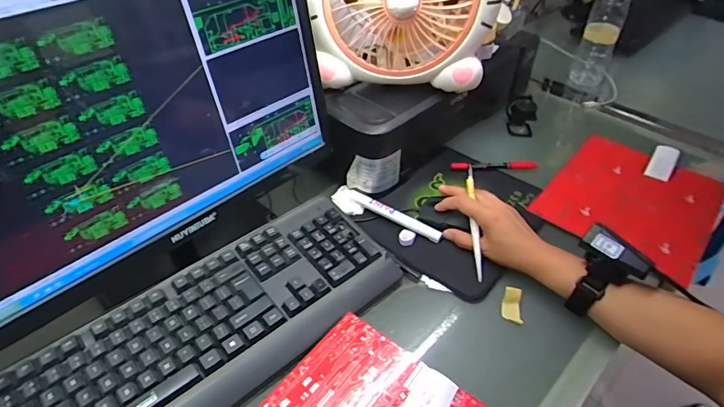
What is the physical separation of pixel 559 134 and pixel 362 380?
845 millimetres

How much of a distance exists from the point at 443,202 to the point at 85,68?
416 mm

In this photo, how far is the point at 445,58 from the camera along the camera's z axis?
596 millimetres

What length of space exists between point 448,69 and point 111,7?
56.4 centimetres

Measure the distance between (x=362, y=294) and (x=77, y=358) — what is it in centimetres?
29.0

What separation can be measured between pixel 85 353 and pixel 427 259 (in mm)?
382

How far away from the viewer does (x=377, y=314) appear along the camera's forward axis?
50.6 centimetres

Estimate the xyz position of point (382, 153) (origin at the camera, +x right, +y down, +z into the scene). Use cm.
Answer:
(2.7, -6.8, 59.2)

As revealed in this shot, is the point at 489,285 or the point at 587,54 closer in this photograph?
the point at 489,285

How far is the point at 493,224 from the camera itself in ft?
1.766

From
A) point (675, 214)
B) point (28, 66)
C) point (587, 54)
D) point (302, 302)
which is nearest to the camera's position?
point (28, 66)

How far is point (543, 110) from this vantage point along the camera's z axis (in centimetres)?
102.3

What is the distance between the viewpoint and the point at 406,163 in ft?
2.161

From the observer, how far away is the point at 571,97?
3.177 ft

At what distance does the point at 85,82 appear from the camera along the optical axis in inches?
14.97

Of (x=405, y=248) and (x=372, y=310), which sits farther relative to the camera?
(x=405, y=248)

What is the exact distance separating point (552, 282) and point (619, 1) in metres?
0.645

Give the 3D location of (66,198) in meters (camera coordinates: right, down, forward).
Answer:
(-0.270, -0.005, 0.403)

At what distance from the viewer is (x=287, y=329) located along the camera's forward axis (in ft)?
1.531

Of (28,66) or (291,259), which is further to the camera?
(291,259)

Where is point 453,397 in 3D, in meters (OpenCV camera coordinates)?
(0.084, 0.179, 0.403)

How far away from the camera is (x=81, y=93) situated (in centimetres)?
38.1

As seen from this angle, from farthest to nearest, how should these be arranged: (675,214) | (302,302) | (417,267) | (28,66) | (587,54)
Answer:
(587,54)
(675,214)
(417,267)
(302,302)
(28,66)
